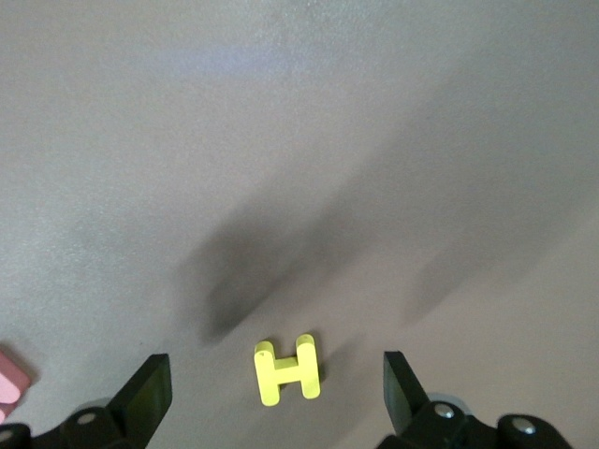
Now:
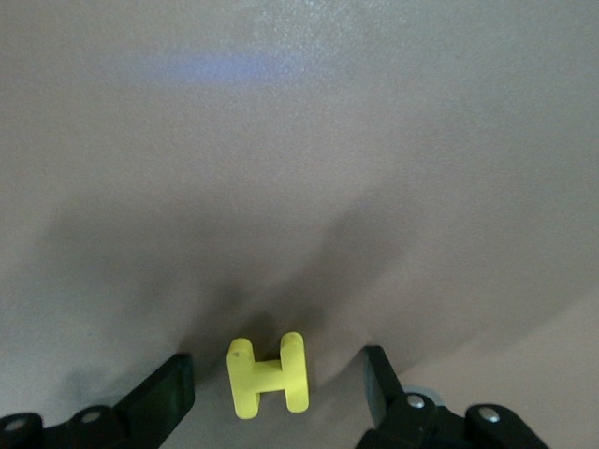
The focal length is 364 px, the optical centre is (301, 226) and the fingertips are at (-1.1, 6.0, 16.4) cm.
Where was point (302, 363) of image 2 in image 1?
[314, 359]
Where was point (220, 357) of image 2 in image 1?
[247, 357]
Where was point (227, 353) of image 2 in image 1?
[254, 353]
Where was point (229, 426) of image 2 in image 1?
[256, 412]
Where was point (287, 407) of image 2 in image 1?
[303, 394]
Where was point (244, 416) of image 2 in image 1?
[269, 403]
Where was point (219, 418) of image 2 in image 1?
[247, 406]
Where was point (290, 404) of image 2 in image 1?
[305, 392]
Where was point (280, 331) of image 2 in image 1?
[295, 333]
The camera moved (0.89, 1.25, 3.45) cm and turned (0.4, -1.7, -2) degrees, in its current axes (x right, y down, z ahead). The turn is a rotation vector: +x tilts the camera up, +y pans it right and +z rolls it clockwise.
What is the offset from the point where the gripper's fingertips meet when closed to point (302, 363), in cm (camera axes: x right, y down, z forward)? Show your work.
In image 1: (314, 359)
Lens distortion: small
Without the rotation = (314, 359) rotated by (-0.4, 1.7, 2) degrees = (320, 363)
Parallax in x = 320 - 302 = 18 px
Pixels from centre = 320 - 301 = 19 px
Depth = (focal length * move right - pixels from centre * move ahead) / parallax = (364 * 0.89 - 19 * 3.45) / 18 = (323.96 - 65.55) / 18 = 258.41 / 18 = 14.4 cm
Right of the camera = (x - centre x) * depth / focal length = (302 - 301) * 14.4 / 364 = 0.0 cm
Down from the camera = (y - centre y) * depth / focal length = (363 - 226) * 14.4 / 364 = 5.4 cm
From the fingertips = (right, down, depth) - fingertips = (0.0, 5.4, 14.4) - (-1.1, 6.0, 16.4) = (1.1, -0.6, -2.0) cm
Between the fingers? yes
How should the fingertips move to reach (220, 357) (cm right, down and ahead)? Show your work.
In image 1: (247, 357)
Lens distortion: small
Without the rotation = (247, 357) rotated by (-0.4, 1.7, 2) degrees = (253, 358)
Parallax in x = 253 - 220 = 33 px
Pixels from centre = 253 - 301 = -48 px
Depth = (focal length * move right - pixels from centre * move ahead) / parallax = (364 * 0.89 - (-48) * 3.45) / 33 = (323.96 - (-165.6)) / 33 = 489.56 / 33 = 14.8 cm
Right of the camera = (x - centre x) * depth / focal length = (220 - 301) * 14.8 / 364 = -3.3 cm
Down from the camera = (y - centre y) * depth / focal length = (357 - 226) * 14.8 / 364 = 5.3 cm
From the fingertips = (right, down, depth) - fingertips = (-3.3, 5.3, 14.8) - (-1.1, 6.0, 16.4) = (-2.2, -0.7, -1.6) cm
Between the fingers? maybe
